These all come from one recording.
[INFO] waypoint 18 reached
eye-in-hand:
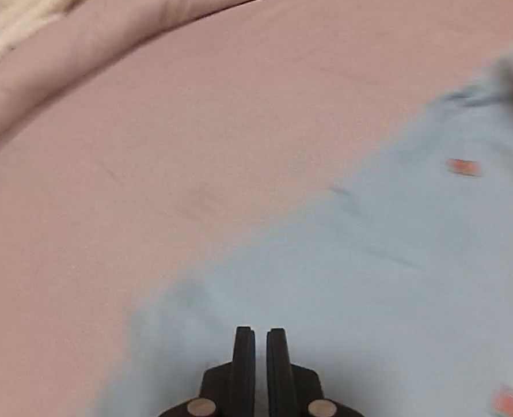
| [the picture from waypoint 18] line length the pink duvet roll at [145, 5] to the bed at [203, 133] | 11.4 inches |
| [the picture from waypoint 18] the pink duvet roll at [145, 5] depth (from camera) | 16.4 inches |
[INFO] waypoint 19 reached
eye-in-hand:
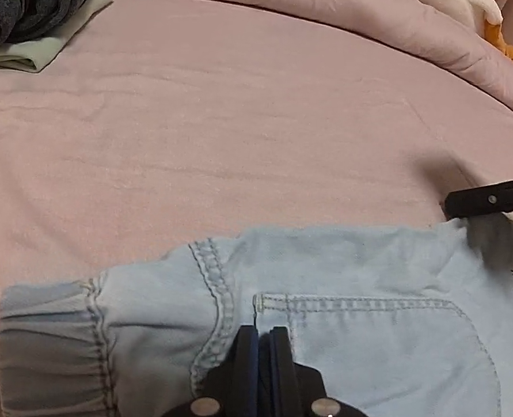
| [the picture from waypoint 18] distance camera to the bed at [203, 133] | 10.7 inches |
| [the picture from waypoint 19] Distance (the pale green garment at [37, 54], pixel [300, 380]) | 9.9 inches |
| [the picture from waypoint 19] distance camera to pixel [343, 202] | 7.4 inches |
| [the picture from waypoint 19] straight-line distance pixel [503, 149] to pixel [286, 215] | 14.1 inches |
